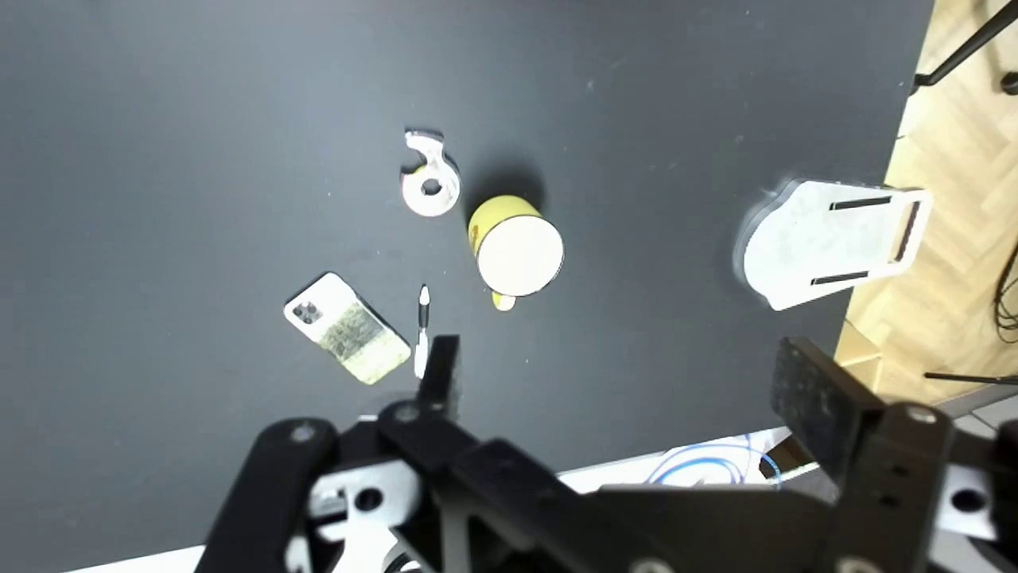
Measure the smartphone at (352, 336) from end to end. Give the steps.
Real span ≈ 14.9 cm
Edge pixels: (304, 289), (389, 372)
Apparent span = √((389 - 304)² + (372 - 289)²) = 119 px
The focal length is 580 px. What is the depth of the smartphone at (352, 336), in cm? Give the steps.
Distance = focal length · real span / apparent span = 580 · 14.9 / 119 = 72.6 cm
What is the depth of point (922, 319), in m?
2.129
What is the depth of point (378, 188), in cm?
63.1
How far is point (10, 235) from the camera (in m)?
0.564
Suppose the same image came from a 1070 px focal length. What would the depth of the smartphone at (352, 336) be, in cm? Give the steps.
Distance = focal length · real span / apparent span = 1070 · 14.9 / 119 = 134.0 cm
